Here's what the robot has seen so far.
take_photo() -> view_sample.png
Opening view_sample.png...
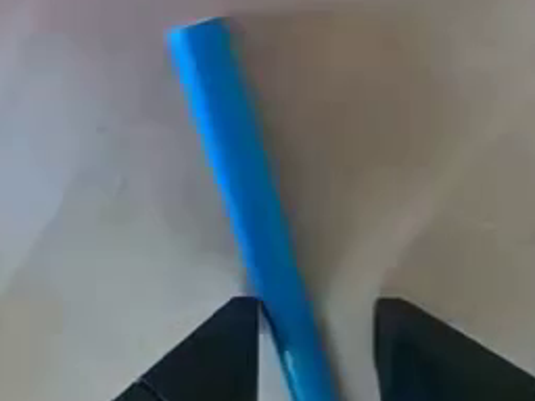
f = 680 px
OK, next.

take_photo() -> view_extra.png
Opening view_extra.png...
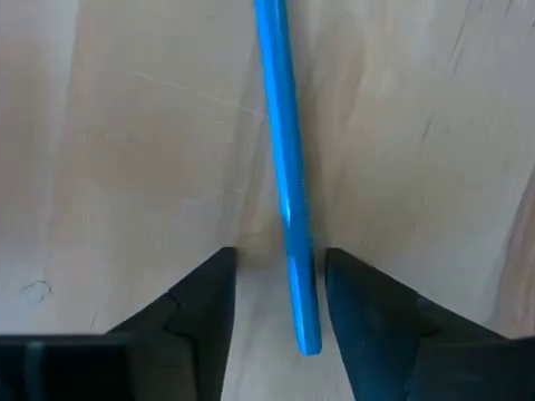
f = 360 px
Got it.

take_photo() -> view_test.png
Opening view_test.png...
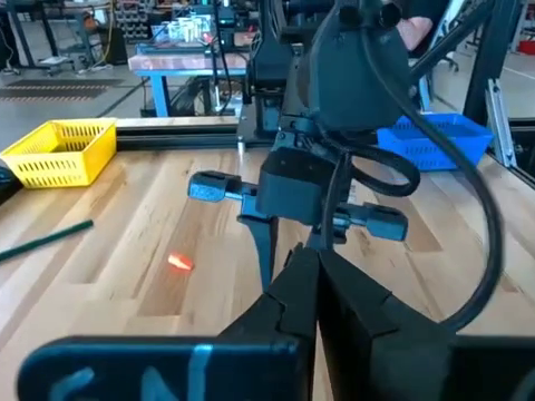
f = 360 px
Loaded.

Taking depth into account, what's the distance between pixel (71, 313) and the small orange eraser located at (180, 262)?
Measured in 3D, the distance from pixel (71, 313) to the small orange eraser located at (180, 262) is 10.3 cm.
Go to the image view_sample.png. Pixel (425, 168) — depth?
Along the camera's viewing axis, pixel (425, 168) is 9.8 cm out.
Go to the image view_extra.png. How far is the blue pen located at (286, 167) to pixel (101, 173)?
From the blue pen located at (286, 167) to pixel (101, 173) it is 5.2 cm.
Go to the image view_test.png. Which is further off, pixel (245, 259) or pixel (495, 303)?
Given pixel (245, 259) and pixel (495, 303), the farther one from the lens is pixel (245, 259).
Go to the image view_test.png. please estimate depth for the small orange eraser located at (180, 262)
The small orange eraser located at (180, 262) sits 37.2 cm from the camera.
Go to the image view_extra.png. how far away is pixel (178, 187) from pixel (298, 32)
A straight line from pixel (298, 32) to pixel (178, 187) would be 5.3 cm long.
